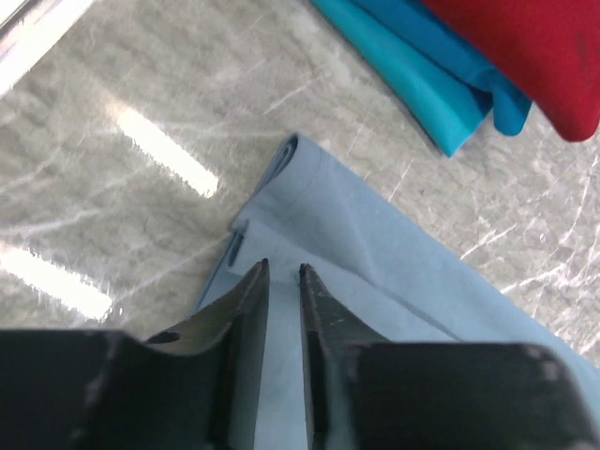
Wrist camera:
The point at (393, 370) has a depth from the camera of 0.032 metres.
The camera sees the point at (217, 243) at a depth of 0.198 metres.
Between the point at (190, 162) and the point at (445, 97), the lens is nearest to the point at (190, 162).
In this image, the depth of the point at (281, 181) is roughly 0.202 metres.
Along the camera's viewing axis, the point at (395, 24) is 0.194 metres out.
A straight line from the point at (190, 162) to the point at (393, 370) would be 0.177 metres long.
